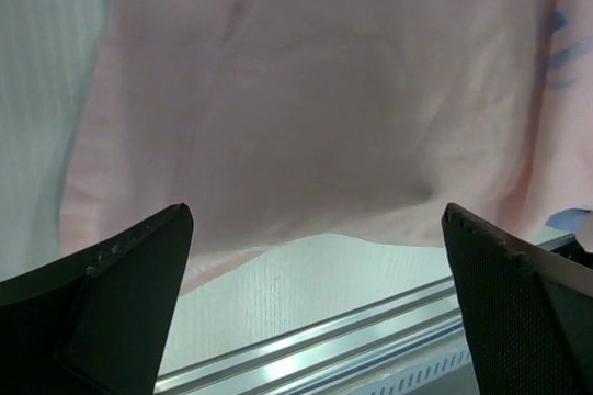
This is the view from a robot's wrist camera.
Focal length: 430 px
if the hand moves 3 cm straight ahead, does it still fall short of the pink cloth @ column 321, row 63
Write 1 for yes and 0 for no.
1
